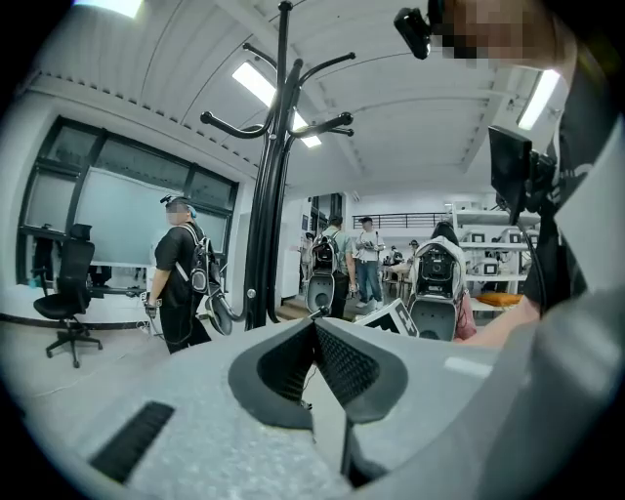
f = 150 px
What's the depth of the point at [347, 164] in this frame? Measure in m.
Answer:
2.36 m
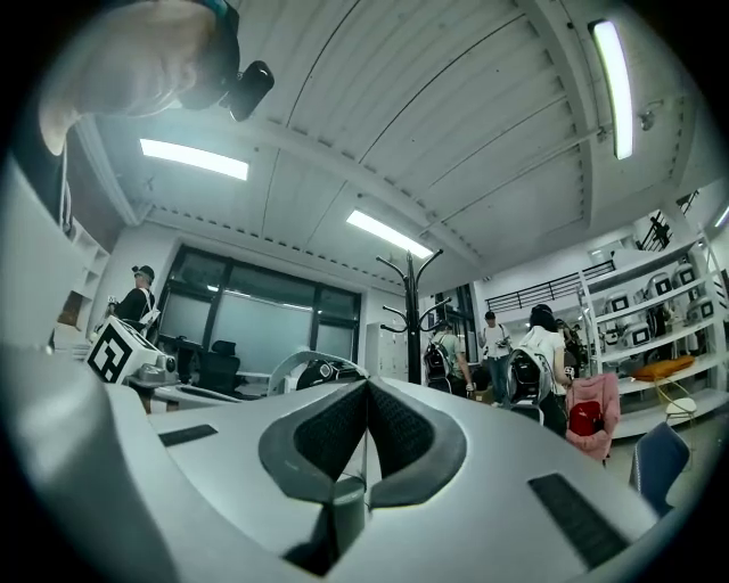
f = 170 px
What's the depth of the coat rack at [410, 309] in this frame? Measure in m.
Answer:
0.69 m
